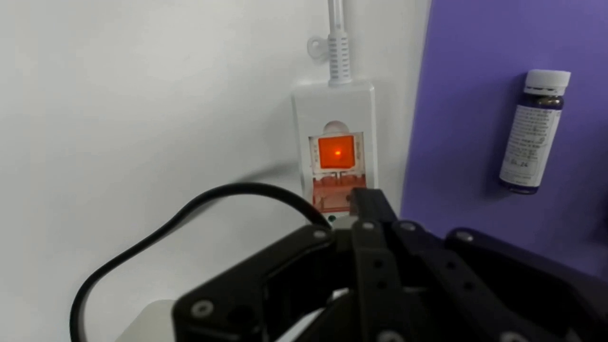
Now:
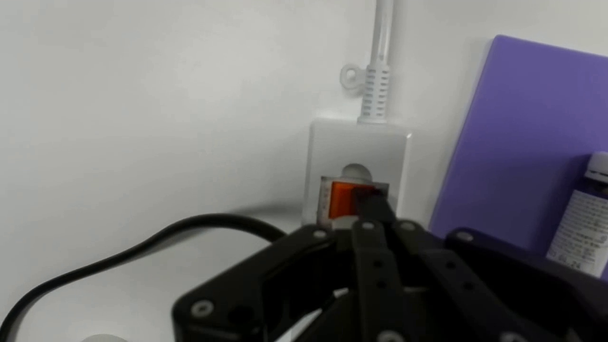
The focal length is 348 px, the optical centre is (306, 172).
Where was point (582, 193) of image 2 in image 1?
[522, 107]
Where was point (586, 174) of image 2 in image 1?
[524, 90]
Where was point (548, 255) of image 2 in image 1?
[504, 162]
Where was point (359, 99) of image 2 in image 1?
[326, 63]
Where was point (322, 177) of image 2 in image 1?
[309, 138]
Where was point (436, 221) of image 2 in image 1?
[410, 153]
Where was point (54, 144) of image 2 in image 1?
[75, 153]
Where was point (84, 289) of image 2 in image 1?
[132, 268]
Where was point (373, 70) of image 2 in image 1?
[334, 39]
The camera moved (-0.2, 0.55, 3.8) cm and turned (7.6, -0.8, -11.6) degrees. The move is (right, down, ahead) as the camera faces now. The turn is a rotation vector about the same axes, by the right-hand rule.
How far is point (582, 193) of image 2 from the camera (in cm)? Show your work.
Match in image 1: (522, 107)
Lens distortion: small
Without the rotation = (522, 107) rotated by (-7.6, 0.8, 11.6) degrees = (531, 198)
Shift in x = 531 - 582 = -51 px
Pixels from centre = 531 - 306 = 225 px
Depth = (focal length * move right - pixels from centre * move ahead) / shift = (348 * (-0.2) - 225 * 3.8) / (-51) = (-69.6 - 855) / (-51) = -924.6 / (-51) = 18.1 cm
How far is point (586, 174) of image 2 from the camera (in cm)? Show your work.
Match in image 1: (524, 90)
Lens distortion: small
Without the rotation = (524, 90) rotated by (-7.6, 0.8, 11.6) degrees = (535, 182)
Shift in x = 535 - 586 = -51 px
Pixels from centre = 535 - 306 = 229 px
Depth = (focal length * move right - pixels from centre * move ahead) / shift = (348 * (-0.2) - 229 * 3.8) / (-51) = (-69.6 - 870.2) / (-51) = -939.8 / (-51) = 18.4 cm
